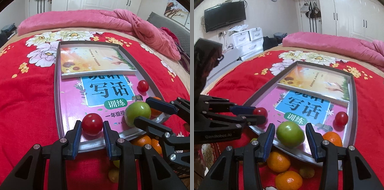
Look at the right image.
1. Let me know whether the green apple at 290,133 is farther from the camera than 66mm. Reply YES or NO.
YES.
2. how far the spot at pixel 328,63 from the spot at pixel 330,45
About 300mm.
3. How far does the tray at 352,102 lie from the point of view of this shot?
About 179mm.
